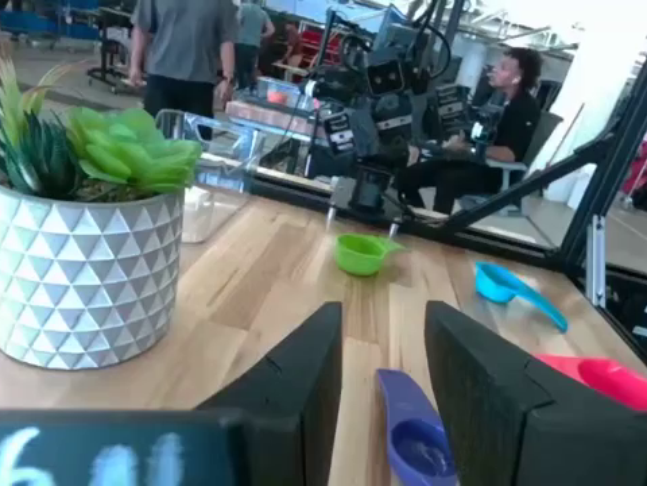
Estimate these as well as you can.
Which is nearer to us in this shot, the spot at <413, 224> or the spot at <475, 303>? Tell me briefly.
Should be the spot at <475, 303>.
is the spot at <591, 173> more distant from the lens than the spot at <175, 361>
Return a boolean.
true
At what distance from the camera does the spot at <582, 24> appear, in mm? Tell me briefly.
About 3558 mm.
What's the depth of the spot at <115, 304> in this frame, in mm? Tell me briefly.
Close to 302 mm.
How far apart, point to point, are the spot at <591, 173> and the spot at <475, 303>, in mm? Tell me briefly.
Approximately 355 mm.
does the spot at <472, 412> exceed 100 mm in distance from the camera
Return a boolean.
false
